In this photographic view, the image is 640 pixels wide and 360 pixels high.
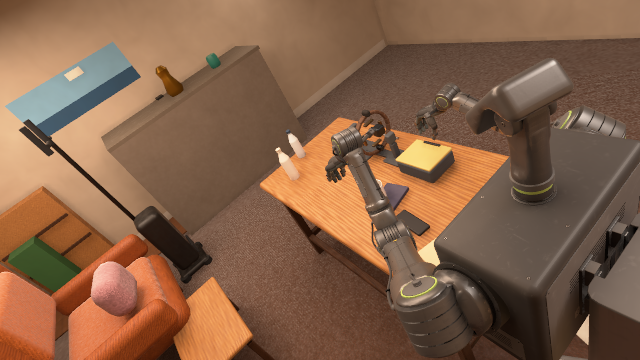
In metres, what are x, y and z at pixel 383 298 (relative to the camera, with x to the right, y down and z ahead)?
(0.411, 0.768, 2.271)

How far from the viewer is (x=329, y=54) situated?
488.8 centimetres

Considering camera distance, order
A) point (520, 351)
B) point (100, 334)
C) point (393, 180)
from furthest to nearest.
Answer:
1. point (100, 334)
2. point (393, 180)
3. point (520, 351)

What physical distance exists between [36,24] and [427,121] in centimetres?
355.4

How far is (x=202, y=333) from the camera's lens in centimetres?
220.2

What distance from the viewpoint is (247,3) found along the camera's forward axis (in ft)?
13.343

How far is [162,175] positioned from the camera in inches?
136.04

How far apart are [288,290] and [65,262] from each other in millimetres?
2464

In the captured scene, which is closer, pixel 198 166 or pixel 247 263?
pixel 247 263

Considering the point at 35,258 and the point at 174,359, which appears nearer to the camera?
the point at 174,359

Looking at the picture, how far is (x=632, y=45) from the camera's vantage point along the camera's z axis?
3.038m

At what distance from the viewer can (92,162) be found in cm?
363.1

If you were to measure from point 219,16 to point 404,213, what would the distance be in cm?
341.2

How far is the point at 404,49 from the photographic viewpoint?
5.046 meters

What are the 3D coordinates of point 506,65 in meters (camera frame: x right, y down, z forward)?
(1.935, -1.188, 3.637)

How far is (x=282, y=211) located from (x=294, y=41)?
237.2cm

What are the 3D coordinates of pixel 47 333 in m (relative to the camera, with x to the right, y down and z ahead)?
(-1.681, 0.947, 2.163)

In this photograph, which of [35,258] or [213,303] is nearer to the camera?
[213,303]

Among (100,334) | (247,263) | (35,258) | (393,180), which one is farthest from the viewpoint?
(35,258)

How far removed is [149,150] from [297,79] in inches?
86.30

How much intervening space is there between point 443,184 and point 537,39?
307.5 cm

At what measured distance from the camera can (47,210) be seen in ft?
11.153

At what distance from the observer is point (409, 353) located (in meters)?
1.954
